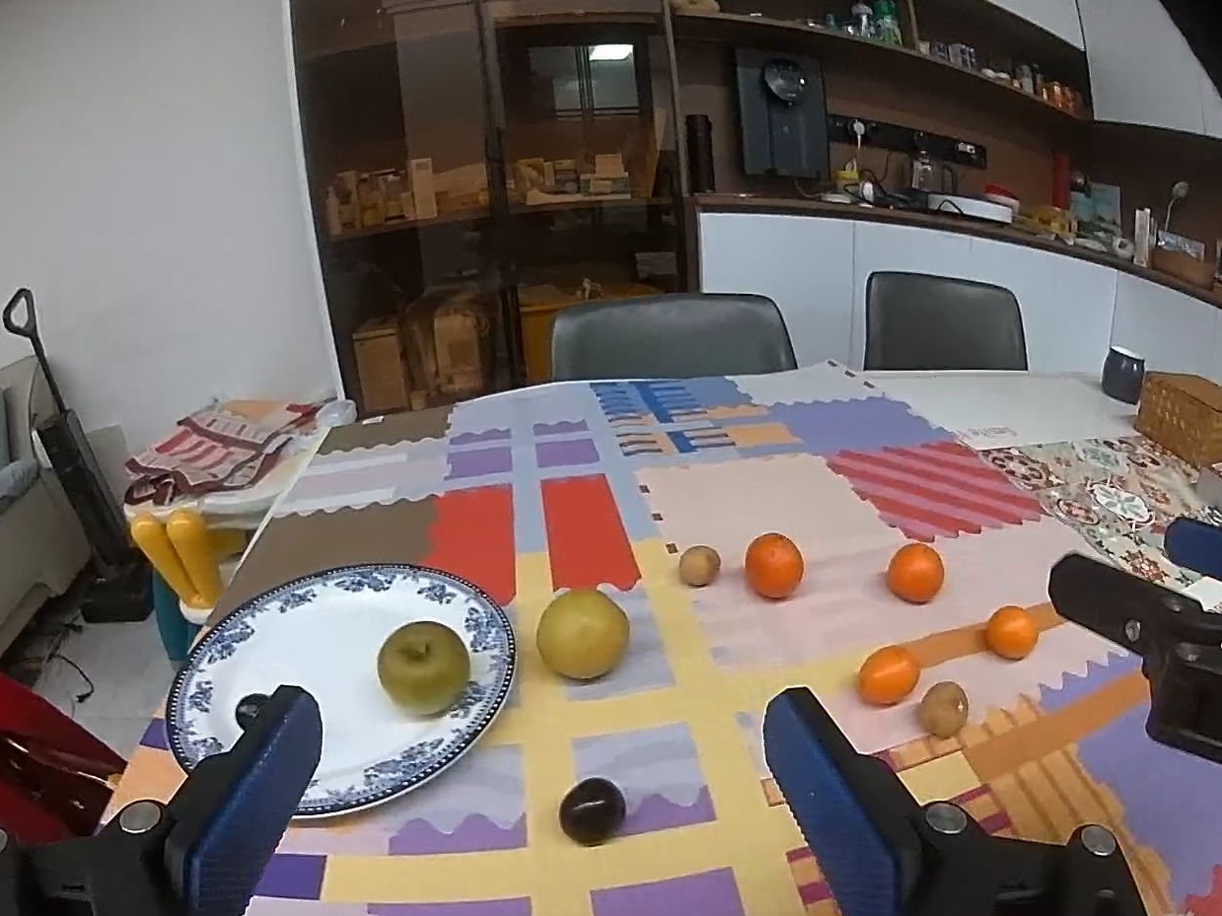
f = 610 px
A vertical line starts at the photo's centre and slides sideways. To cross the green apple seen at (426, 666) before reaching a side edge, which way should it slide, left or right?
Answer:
left
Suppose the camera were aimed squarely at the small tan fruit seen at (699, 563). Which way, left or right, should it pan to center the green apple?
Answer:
left
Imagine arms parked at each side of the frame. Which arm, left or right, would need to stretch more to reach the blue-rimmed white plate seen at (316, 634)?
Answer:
right
